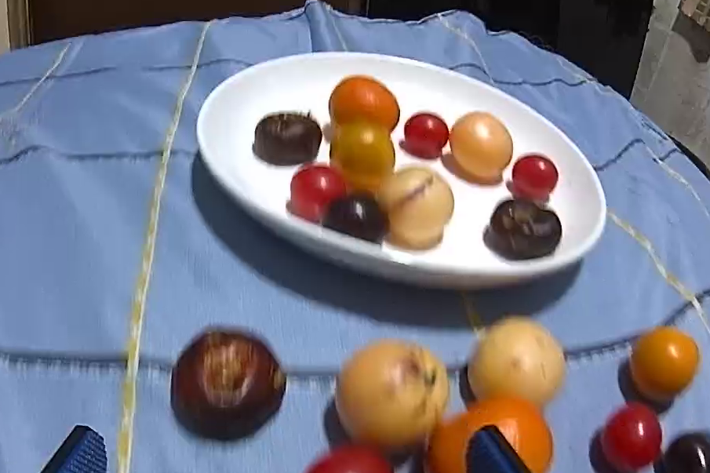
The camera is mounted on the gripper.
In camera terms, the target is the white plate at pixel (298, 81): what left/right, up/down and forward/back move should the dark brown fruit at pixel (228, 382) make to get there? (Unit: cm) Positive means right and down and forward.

+3.0, -19.4, +16.6

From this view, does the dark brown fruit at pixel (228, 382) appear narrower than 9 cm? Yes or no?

yes

